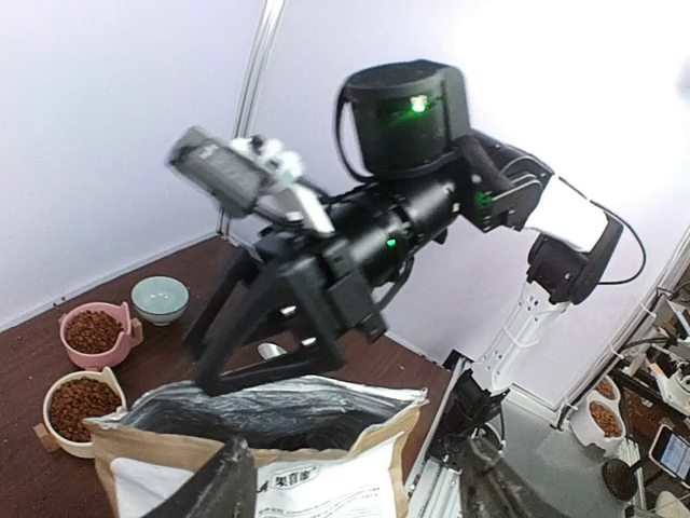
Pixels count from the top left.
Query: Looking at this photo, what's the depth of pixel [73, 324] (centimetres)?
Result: 48.2 centimetres
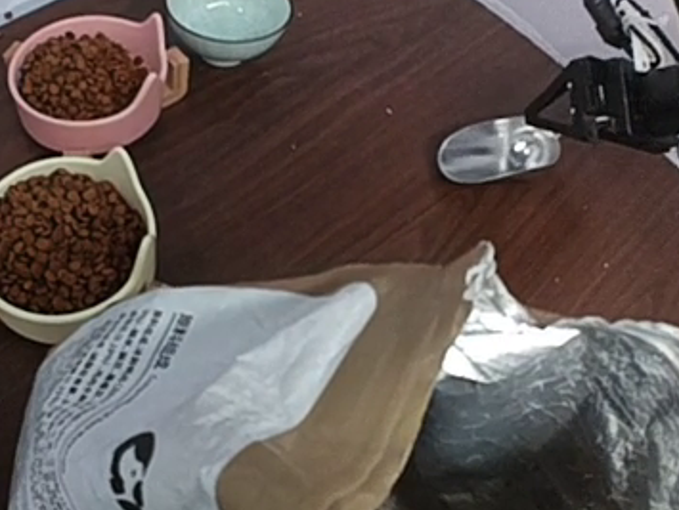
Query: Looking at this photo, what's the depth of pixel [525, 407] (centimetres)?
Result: 19.6 centimetres
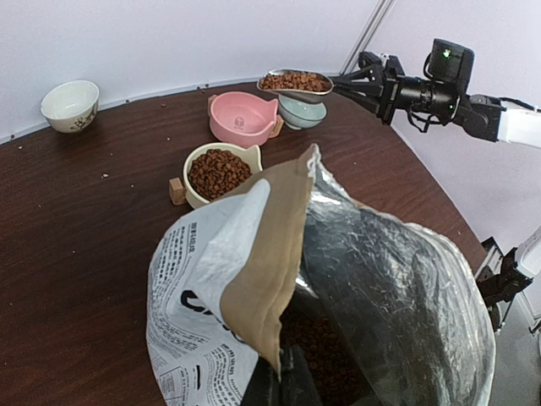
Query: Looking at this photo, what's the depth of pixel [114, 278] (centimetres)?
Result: 34.3 centimetres
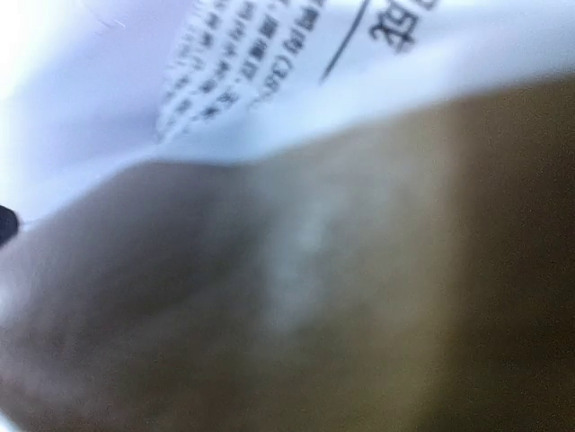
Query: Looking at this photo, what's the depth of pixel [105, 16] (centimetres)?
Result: 35.8 centimetres
